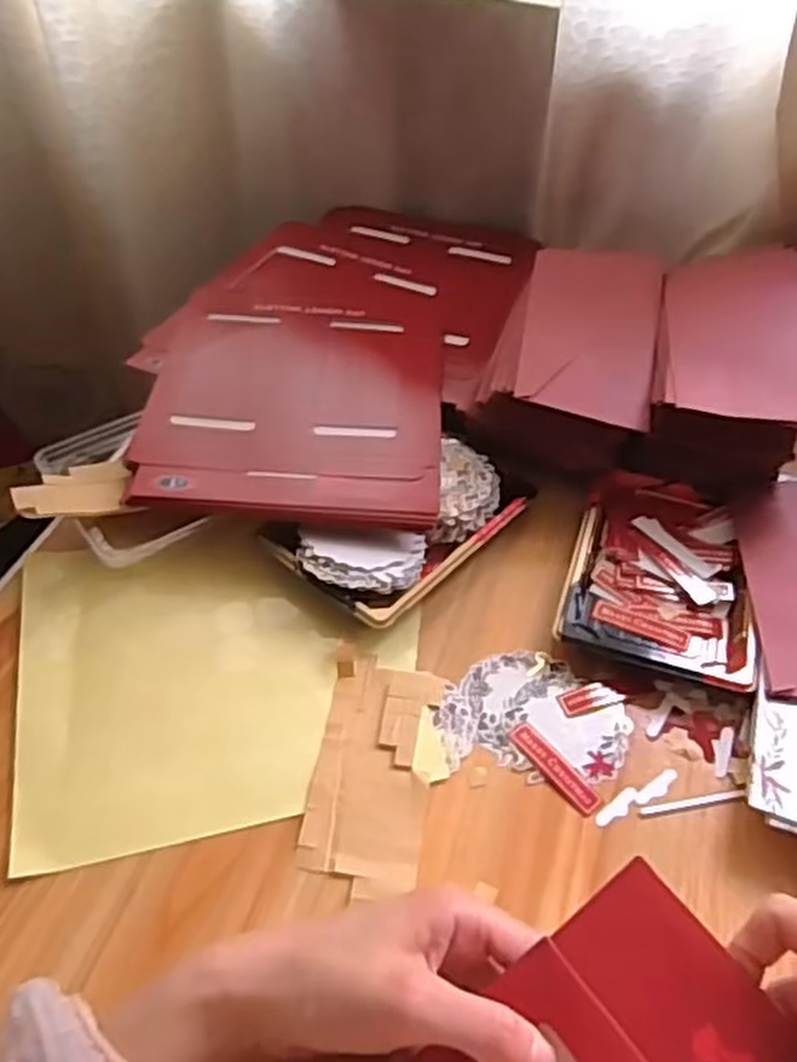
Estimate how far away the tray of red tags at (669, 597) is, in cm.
53.4
